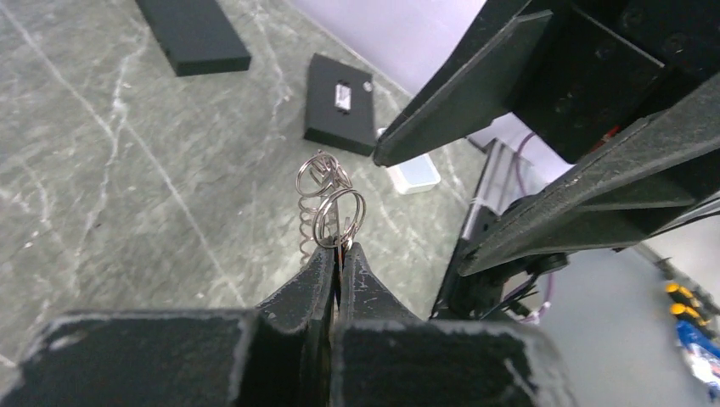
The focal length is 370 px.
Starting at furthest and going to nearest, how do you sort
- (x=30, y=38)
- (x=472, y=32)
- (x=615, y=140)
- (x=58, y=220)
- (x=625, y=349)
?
(x=625, y=349) → (x=30, y=38) → (x=58, y=220) → (x=472, y=32) → (x=615, y=140)

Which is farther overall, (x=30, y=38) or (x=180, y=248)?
(x=30, y=38)

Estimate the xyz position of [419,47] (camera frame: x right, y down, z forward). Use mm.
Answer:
(108, -283, 650)

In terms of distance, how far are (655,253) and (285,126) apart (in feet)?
2.601

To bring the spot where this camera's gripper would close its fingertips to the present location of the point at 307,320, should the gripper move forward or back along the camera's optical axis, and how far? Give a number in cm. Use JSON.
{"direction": "back", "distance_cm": 7.8}

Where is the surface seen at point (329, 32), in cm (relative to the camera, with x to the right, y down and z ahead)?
(-5.2, -31.0, 65.2)

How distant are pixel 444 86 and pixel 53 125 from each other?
1.360ft

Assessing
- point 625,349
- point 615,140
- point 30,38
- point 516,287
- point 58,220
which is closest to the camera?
point 615,140

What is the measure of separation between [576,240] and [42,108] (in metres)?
0.479

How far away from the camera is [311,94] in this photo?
1.698 feet

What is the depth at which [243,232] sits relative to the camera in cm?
39.4

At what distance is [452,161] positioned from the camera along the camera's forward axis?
0.616 meters

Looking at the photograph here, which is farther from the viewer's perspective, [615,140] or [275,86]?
[275,86]

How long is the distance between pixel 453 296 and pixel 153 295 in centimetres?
33.5

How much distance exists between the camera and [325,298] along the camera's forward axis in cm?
8.9

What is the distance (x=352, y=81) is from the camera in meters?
0.569

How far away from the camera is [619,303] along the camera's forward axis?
2.033ft

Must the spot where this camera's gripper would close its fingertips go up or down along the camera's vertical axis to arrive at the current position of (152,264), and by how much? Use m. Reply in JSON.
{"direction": "down", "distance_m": 0.037}

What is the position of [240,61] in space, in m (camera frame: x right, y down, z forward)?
(-0.161, -0.196, 0.495)

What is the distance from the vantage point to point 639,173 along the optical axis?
9.6cm

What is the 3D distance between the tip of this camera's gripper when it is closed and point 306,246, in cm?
27.9

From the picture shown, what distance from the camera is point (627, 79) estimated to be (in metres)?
0.129

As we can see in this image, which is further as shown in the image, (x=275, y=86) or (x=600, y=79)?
(x=275, y=86)

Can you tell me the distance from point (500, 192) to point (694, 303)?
445mm

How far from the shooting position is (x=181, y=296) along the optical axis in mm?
337

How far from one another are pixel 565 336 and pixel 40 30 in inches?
30.23

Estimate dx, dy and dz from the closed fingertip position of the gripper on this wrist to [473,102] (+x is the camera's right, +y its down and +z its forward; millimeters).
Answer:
(50, -57, -10)
